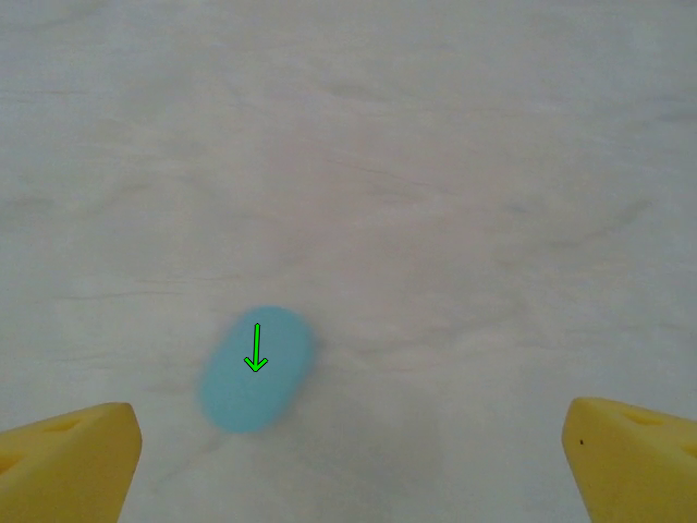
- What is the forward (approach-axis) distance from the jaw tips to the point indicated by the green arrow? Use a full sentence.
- The forward offset of the point indicated by the green arrow from the gripper's fingertips along the gripper's pointing direction is 8.1 centimeters.
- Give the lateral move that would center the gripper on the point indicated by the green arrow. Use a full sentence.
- The lateral shift required before the jaws line up with the point indicated by the green arrow is 4.1 centimeters left.
